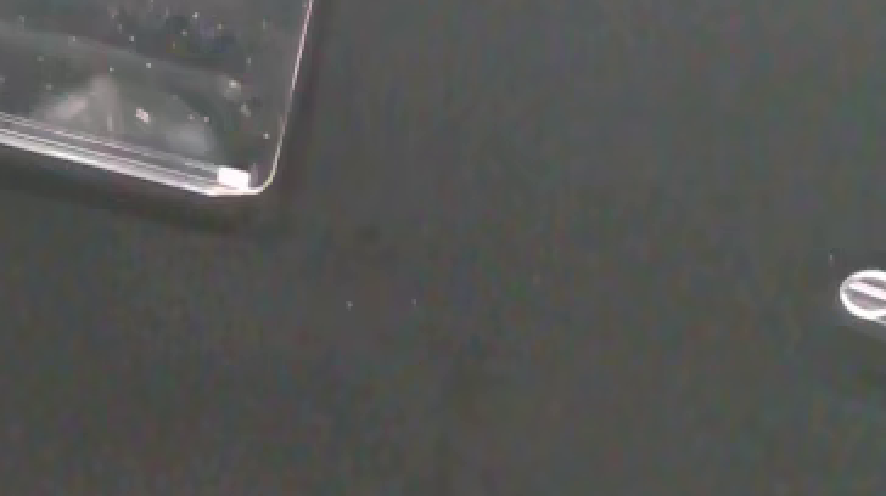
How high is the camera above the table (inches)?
12.9
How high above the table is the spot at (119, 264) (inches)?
0.0
